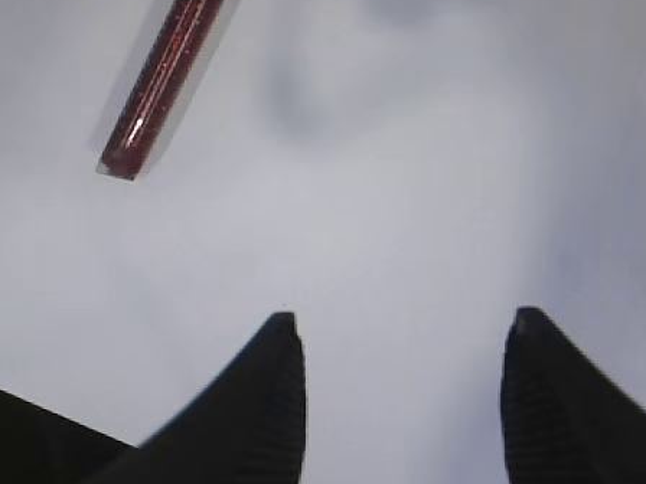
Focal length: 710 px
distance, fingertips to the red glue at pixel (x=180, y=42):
16.7 cm.
